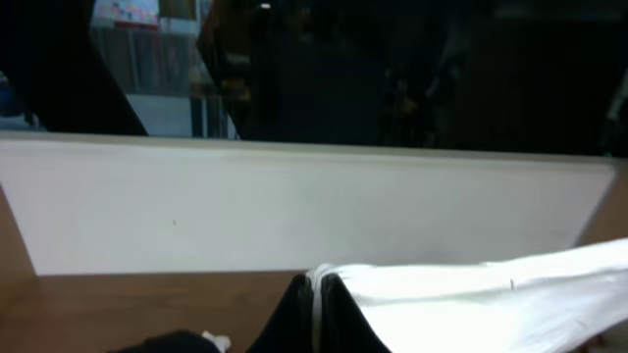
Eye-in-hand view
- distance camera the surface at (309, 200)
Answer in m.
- Depth: 0.838 meters.
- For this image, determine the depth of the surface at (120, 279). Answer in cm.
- The surface at (120, 279) sits about 83.4 centimeters away.
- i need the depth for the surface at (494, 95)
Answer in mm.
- The camera is 869 millimeters from the surface at (494, 95).
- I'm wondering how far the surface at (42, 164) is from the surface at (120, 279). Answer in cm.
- About 34.1 centimeters apart.
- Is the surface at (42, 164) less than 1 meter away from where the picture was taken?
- yep
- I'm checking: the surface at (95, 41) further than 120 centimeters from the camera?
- nope
